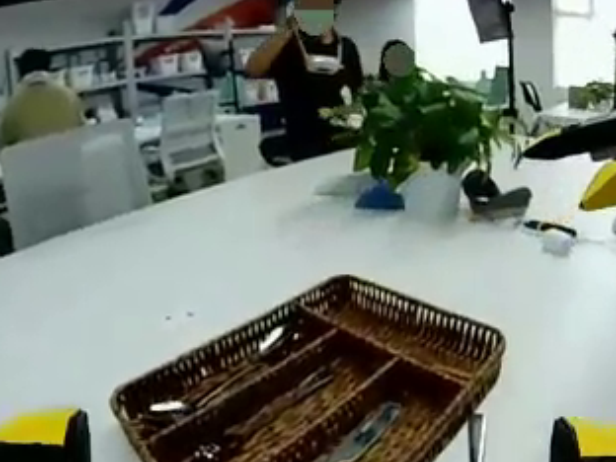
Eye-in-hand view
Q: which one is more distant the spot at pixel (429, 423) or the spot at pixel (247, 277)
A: The spot at pixel (247, 277)
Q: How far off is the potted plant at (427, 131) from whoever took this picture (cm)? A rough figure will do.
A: 77cm
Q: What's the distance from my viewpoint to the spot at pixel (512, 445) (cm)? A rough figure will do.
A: 33cm
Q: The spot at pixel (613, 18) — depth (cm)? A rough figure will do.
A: 364cm
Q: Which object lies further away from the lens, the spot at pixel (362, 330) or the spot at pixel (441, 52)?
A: The spot at pixel (441, 52)
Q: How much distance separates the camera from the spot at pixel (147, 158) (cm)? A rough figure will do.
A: 304cm
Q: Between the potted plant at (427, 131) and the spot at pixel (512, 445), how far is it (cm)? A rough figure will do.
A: 60cm
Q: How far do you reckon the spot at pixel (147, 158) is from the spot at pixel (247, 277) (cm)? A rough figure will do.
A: 268cm
